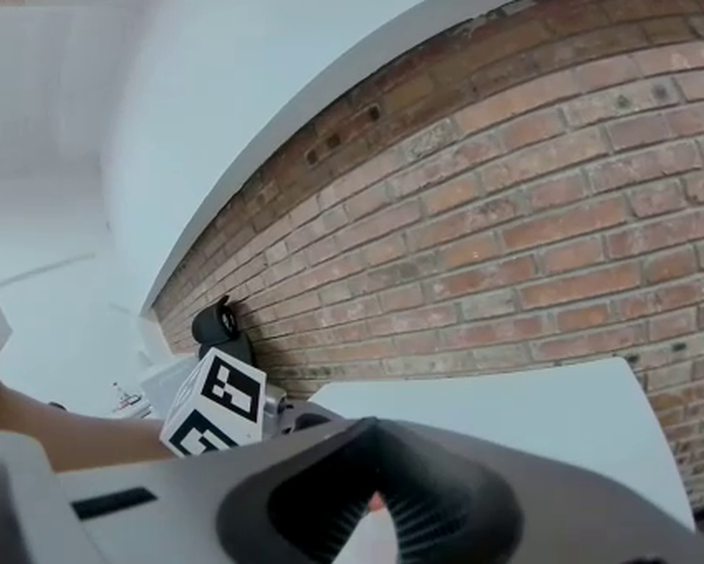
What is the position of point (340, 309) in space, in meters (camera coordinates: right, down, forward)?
(-0.032, 0.073, 0.667)

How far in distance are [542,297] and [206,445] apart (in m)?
0.516

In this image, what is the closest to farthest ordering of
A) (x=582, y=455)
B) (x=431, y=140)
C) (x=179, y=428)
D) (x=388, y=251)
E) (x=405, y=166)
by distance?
(x=179, y=428) → (x=582, y=455) → (x=431, y=140) → (x=405, y=166) → (x=388, y=251)

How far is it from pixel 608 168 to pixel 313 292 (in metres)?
0.715

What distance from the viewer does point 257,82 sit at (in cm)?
46.0

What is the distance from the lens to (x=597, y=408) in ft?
0.777

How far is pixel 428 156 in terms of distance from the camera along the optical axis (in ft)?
1.449

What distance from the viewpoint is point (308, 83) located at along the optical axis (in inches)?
15.65

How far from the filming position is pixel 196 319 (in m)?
0.991

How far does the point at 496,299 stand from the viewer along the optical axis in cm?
43.0

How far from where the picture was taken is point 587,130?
268mm

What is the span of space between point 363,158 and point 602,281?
526mm

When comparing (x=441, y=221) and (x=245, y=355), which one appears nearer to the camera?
(x=441, y=221)

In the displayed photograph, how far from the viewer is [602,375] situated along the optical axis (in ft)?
0.930

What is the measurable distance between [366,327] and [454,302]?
241 mm

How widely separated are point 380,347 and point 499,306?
31.3 centimetres

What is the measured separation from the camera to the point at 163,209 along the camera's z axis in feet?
2.948

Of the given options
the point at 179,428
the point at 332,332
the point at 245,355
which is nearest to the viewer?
the point at 179,428

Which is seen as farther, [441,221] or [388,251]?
[388,251]

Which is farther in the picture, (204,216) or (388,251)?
(204,216)

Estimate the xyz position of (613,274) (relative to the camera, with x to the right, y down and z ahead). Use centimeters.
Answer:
(43.9, -2.1, 29.0)

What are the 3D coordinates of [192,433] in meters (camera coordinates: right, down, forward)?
(-0.123, 0.109, 0.156)

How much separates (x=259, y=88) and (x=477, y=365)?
759 millimetres
